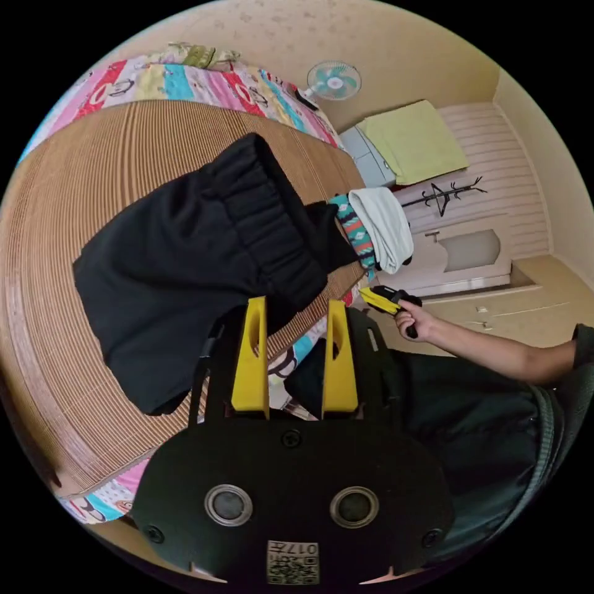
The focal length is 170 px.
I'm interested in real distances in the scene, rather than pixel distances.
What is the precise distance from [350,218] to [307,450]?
616mm

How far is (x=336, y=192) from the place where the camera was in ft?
1.95

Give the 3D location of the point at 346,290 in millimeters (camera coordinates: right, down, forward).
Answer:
(144, -40, 521)

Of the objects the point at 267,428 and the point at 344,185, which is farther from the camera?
the point at 344,185

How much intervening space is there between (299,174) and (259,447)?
1.987 ft

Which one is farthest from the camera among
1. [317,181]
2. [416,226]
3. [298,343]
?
[416,226]

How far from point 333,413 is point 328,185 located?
703mm

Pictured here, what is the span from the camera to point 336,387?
6.9 centimetres

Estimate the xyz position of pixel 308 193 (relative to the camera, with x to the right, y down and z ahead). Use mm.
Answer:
(29, -335, 470)

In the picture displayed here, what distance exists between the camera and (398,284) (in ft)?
6.69

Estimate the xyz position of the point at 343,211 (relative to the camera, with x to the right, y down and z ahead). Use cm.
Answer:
(15.0, -30.9, 52.8)

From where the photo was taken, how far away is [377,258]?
0.56 m

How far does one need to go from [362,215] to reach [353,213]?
0.03m

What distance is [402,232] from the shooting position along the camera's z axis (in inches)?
22.81

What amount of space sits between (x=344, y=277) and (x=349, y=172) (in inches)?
25.49

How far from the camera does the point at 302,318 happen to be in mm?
373

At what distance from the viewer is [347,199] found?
520mm

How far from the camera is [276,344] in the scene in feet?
1.05

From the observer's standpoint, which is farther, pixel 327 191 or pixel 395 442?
pixel 327 191

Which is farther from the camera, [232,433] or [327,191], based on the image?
[327,191]

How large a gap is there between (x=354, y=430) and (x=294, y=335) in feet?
1.00

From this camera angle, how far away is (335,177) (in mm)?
619

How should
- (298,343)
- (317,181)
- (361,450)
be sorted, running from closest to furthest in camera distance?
(361,450) → (298,343) → (317,181)
